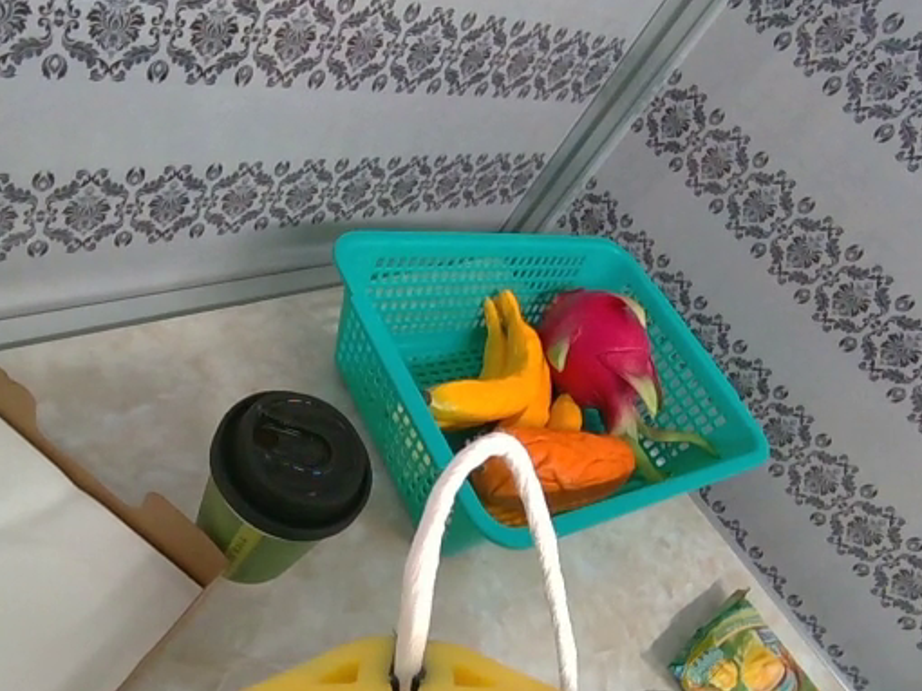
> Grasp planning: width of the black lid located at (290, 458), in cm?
The black lid located at (290, 458): about 8.6 centimeters.
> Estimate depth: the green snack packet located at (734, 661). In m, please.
Close to 0.558 meters.
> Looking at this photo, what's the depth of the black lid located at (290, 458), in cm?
37.0 centimeters or so.
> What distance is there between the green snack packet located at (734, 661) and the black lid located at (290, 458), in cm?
Just about 41.0 centimeters.
